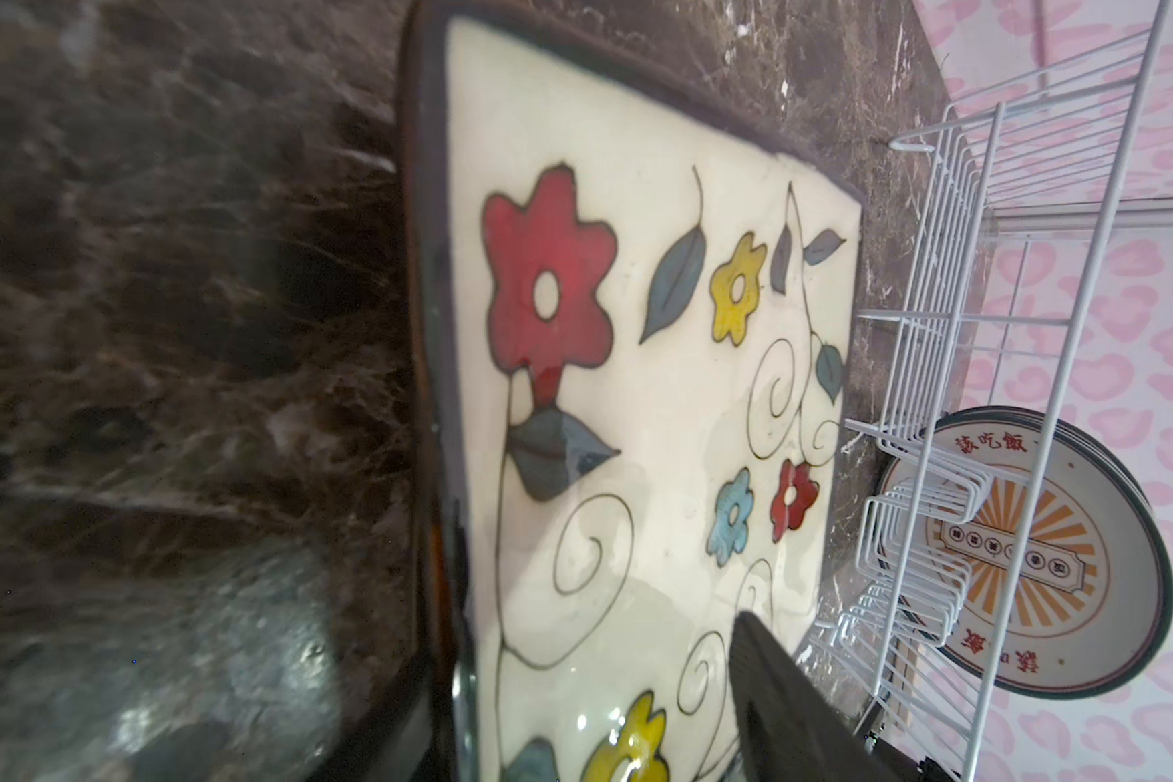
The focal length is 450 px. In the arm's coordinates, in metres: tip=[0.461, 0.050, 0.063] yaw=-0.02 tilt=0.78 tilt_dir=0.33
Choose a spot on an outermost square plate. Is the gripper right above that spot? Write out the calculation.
Outermost square plate: at (634, 249)
Spot straight below the gripper: (557, 610)
Gap right in the image ≈ 0.028 m
Gap up in the image ≈ 0.075 m
Image right, in the arm's axes = (cos(yaw), sin(yaw)) = (cos(-0.02), sin(-0.02)) = (1.000, -0.020)
Image up, in the arm's axes = (-sin(yaw), cos(yaw)) = (0.020, 1.000)
Move = gap right × image right + gap up × image up = 0.028 × (1.000, -0.020) + 0.075 × (0.020, 1.000) = (0.030, 0.074) m
New position = tip + move = (0.461, 0.050) + (0.030, 0.074) = (0.491, 0.124) m
Length of the move = √(0.030² + 0.074²) = 0.080 m
Lined up (within 0.02 m)? 0.080 ≥ 0.02, so no
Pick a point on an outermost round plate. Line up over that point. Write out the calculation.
Outermost round plate: at (1092, 613)
Spot straight below the gripper: (557, 610)
Gap right in the image ≈ 0.370 m
Gap up in the image ≈ -0.141 m
Image right, in the arm's axes = (cos(yaw), sin(yaw)) = (cos(-0.02), sin(-0.02)) = (1.000, -0.020)
Image up, in the arm's axes = (-sin(yaw), cos(yaw)) = (0.020, 1.000)
Move = gap right × image right + gap up × image up = 0.370 × (1.000, -0.020) + (-0.141) × (0.020, 1.000) = (0.367, -0.148) m
New position = tip + move = (0.461, 0.050) + (0.367, -0.148) = (0.828, -0.098) m
Length of the move = √(0.367² + (-0.148)²) = 0.396 m
Lined up before the move (within 0.02 m)? 0.396 ≥ 0.02, so no
